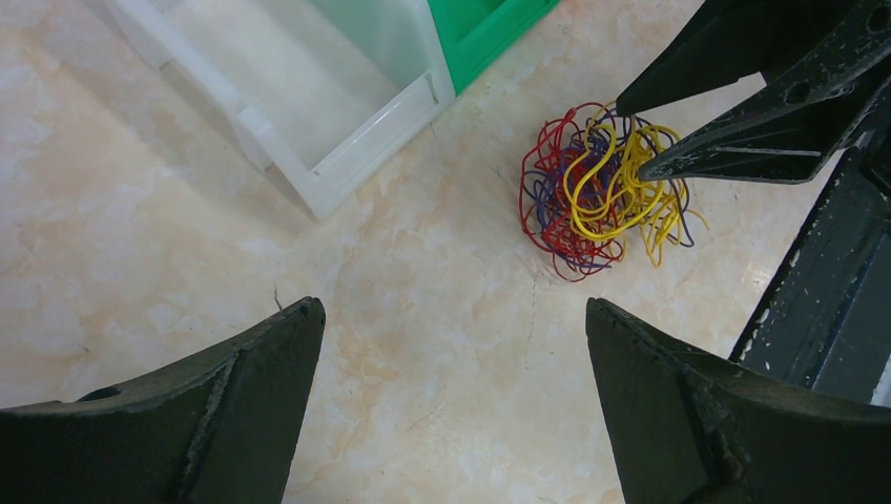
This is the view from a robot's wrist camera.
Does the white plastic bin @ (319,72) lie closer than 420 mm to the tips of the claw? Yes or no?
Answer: yes
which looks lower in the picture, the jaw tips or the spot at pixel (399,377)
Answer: the spot at pixel (399,377)
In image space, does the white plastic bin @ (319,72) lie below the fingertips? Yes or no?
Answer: no
